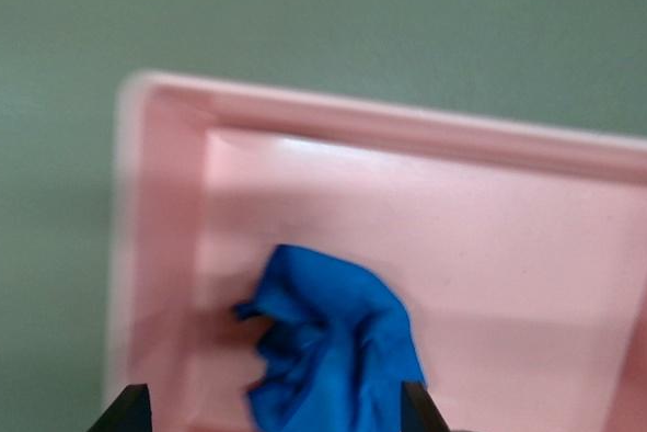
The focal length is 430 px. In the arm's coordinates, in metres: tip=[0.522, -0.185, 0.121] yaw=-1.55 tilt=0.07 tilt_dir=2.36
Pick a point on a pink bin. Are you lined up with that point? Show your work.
Pink bin: at (506, 230)
Going straight down, the gripper lands at: (293, 302)
Offset right in the picture ≈ 0.139 m
Offset up in the picture ≈ 0.042 m
Picture right, in the arm's axes = (cos(yaw), sin(yaw)) = (cos(-1.55), sin(-1.55)) = (0.021, -1.000)
Picture up, in the arm's axes = (-sin(yaw), cos(yaw)) = (1.000, 0.021)
Move = offset right × picture right + offset up × picture up = 0.139 × (0.021, -1.000) + 0.042 × (1.000, 0.021) = (0.045, -0.138) m
Target = tip + move = (0.522, -0.185) + (0.045, -0.138) = (0.567, -0.323) m
Length of the move = √(0.045² + (-0.138)²) = 0.145 m
Lined up (within 0.02 m)? 0.145 ≥ 0.02, so no
